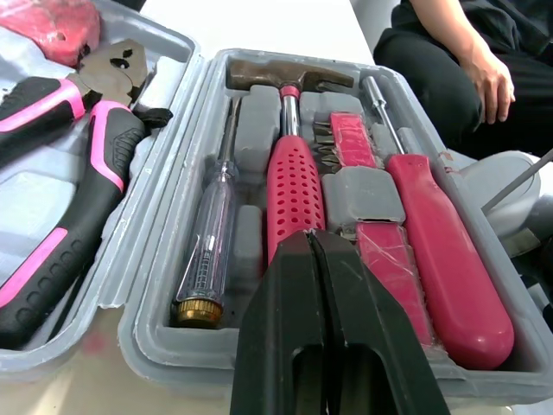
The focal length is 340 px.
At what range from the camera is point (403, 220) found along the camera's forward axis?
12.5 centimetres

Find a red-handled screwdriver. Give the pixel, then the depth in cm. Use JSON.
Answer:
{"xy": [436, 260], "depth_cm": 11.2}

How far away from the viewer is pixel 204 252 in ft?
0.367

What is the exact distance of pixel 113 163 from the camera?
12.7 cm

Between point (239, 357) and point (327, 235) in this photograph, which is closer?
point (239, 357)

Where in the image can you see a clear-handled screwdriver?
[210, 251]

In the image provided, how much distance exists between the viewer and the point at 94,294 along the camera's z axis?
9.4 cm

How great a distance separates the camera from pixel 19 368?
0.267ft

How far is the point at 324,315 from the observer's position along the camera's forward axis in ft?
0.204

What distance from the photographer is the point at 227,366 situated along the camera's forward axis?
85 mm

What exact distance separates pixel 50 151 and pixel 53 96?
0.022 meters

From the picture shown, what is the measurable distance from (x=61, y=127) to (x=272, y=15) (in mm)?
248

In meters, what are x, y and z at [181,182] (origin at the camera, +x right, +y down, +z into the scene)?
(-0.037, -0.010, 0.128)

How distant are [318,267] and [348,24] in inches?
12.76

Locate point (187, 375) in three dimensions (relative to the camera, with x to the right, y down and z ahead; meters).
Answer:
(-0.023, 0.041, 0.084)

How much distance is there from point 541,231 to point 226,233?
0.271 metres

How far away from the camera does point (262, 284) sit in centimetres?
7.5

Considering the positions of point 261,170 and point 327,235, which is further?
point 261,170

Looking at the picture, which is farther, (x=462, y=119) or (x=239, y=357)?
(x=462, y=119)
